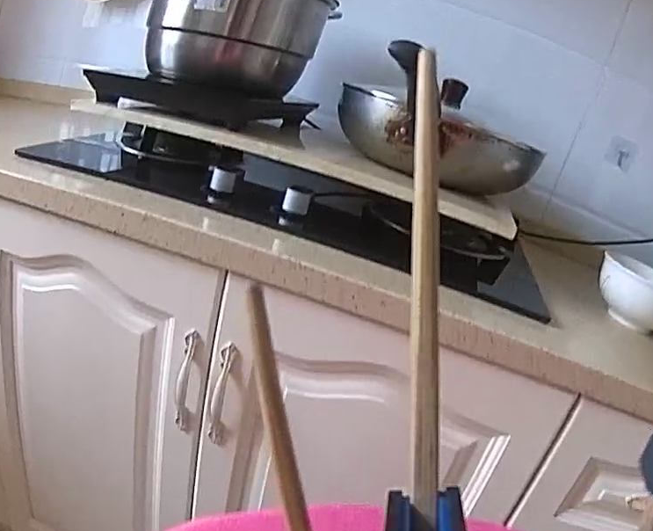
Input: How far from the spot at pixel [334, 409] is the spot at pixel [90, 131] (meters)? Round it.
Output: 0.67 meters
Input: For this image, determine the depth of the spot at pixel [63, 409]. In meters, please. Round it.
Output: 0.71 meters
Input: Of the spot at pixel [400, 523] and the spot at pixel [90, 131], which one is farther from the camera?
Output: the spot at pixel [90, 131]
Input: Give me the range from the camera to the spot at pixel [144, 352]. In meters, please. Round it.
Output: 0.64 meters
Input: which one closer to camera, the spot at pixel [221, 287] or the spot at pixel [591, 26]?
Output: the spot at pixel [221, 287]
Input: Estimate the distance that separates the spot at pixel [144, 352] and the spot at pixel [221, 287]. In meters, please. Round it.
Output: 0.15 meters
